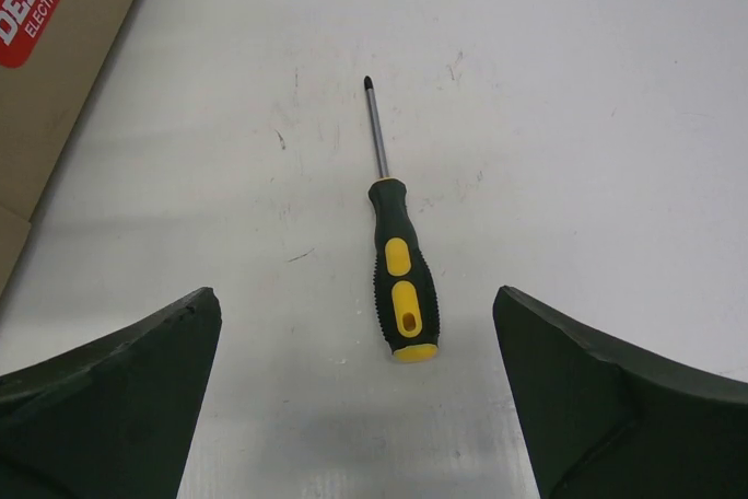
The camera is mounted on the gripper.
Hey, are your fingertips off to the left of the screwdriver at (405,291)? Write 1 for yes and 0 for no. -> 1
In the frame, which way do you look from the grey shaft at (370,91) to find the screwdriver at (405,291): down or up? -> down
